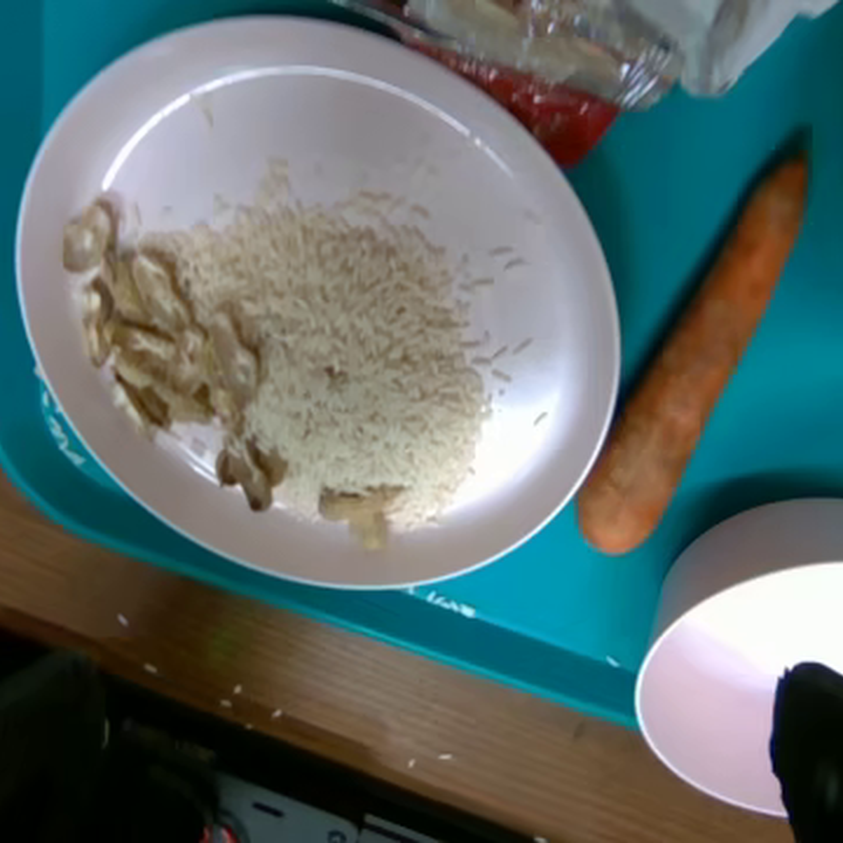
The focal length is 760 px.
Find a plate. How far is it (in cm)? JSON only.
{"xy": [247, 92], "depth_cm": 20.8}
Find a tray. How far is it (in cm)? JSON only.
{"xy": [825, 429], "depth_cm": 23.8}
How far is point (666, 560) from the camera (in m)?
0.276
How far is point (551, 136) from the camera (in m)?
0.197
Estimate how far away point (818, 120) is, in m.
0.195
